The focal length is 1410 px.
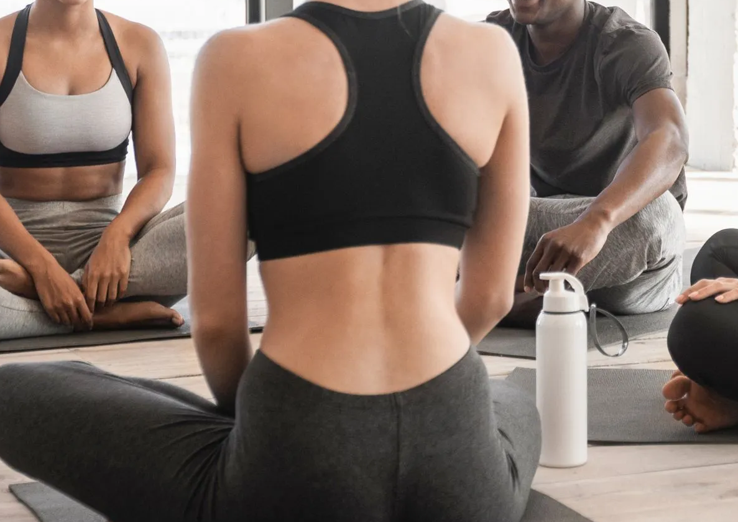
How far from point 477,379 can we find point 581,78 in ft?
5.26

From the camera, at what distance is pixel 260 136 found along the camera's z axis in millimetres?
1380

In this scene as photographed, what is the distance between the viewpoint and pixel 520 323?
298 centimetres

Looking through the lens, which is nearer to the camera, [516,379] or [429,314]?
[429,314]

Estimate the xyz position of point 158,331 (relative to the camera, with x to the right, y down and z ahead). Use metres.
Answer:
(-0.43, 0.15, 2.90)

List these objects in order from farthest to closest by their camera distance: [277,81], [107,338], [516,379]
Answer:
[107,338]
[516,379]
[277,81]

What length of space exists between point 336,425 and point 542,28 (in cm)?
177

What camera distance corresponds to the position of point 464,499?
149 cm

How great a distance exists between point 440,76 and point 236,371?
1.29 feet

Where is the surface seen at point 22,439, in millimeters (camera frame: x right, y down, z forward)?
(-393, 203, 1581)

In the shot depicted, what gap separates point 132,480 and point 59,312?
138 centimetres

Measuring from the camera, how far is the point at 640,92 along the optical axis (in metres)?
2.89

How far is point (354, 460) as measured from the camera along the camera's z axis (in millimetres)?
1406

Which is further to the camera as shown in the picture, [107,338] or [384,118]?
[107,338]

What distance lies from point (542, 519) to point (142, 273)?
1.38 m

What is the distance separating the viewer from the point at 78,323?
286 centimetres

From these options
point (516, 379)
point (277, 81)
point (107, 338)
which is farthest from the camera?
point (107, 338)

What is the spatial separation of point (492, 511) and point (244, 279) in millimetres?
372

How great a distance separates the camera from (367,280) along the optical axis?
141 centimetres

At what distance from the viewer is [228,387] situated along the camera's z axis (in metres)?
1.55

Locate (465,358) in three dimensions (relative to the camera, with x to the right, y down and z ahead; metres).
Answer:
(0.10, 0.10, 1.47)

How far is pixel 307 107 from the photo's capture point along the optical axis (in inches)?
54.1

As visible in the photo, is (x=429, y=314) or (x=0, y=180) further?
(x=0, y=180)
